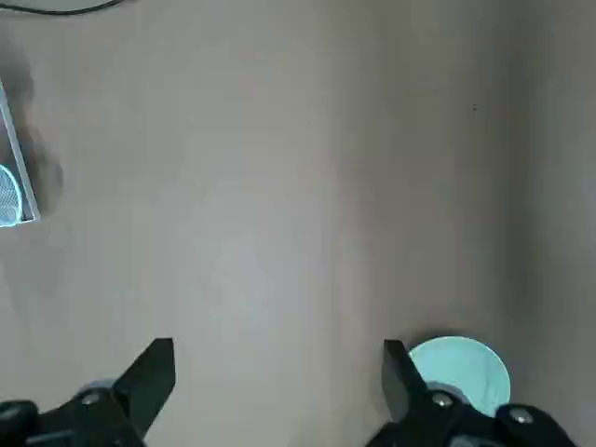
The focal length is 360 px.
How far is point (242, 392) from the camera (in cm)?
63.6
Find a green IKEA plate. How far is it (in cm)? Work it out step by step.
Position in the image: (464, 369)
Edge pixels: (417, 345), (510, 391)
Apparent size = √((510 - 417)² + (391 - 345)²) = 104 px
Actual size ≈ 16.9 cm
Depth = focal length × actual size / apparent size = 360 × 16.9 / 104 = 58.5 cm
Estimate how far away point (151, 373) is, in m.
0.12
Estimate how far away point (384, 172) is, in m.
0.57
